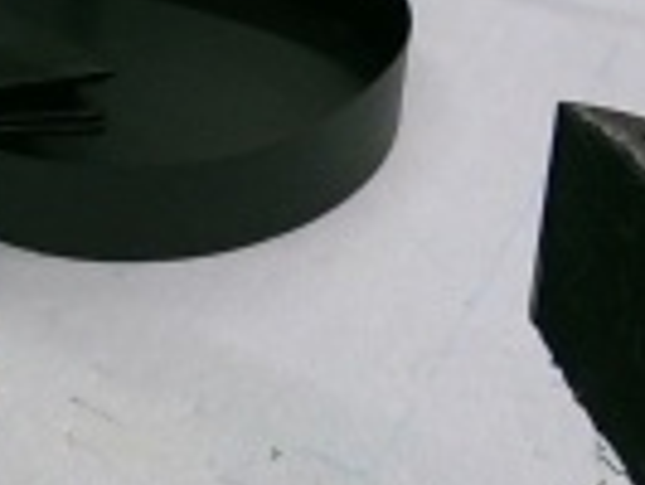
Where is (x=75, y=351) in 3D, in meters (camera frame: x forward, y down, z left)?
(0.237, 0.025, 0.057)

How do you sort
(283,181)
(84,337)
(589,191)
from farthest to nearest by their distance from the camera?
1. (283,181)
2. (84,337)
3. (589,191)

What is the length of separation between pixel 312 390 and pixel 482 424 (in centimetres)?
3.6

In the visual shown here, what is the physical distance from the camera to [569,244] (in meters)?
0.118

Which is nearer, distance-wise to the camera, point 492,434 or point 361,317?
point 492,434

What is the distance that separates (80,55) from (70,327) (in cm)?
7.8

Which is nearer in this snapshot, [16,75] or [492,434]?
[492,434]

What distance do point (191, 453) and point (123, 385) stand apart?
2.4 cm

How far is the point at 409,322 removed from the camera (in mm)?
251

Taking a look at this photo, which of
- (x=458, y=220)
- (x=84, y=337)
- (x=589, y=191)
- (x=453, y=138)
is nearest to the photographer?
(x=589, y=191)

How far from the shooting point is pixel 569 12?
377mm

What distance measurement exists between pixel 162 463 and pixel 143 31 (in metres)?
0.187

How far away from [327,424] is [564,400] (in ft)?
0.169

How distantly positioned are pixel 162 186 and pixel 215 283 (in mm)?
28

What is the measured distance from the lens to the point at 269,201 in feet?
0.862

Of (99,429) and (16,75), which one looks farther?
(16,75)

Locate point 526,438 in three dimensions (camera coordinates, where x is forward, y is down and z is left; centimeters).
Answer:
(22.6, 4.1, -4.1)

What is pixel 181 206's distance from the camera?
0.253 meters

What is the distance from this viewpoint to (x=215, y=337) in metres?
0.243

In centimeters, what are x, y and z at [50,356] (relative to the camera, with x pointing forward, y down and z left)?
(23.5, 2.6, 6.2)

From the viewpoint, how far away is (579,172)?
0.375ft

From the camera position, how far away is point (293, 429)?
0.734 ft

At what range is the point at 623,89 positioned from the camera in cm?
33.8
